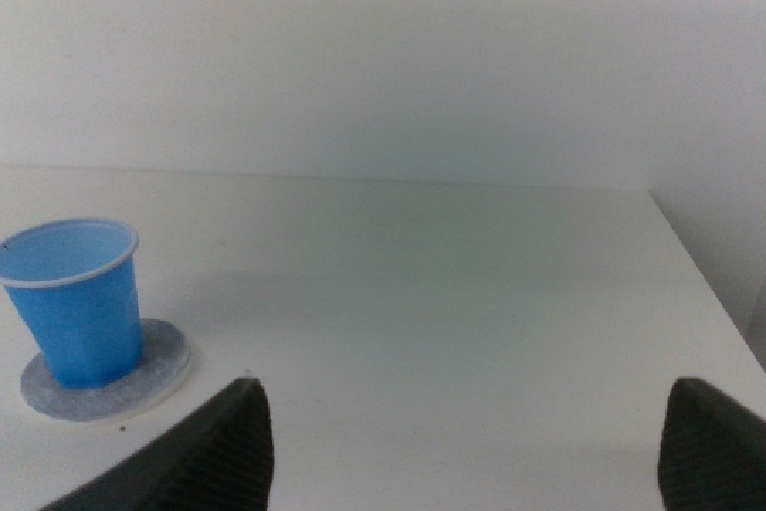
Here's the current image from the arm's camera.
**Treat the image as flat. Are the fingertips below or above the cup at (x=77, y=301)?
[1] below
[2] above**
1

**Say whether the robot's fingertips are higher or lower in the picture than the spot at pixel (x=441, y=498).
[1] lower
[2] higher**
2

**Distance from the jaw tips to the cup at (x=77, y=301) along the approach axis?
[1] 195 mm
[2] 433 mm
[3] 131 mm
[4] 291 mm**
1

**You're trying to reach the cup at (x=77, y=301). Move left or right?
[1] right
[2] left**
2

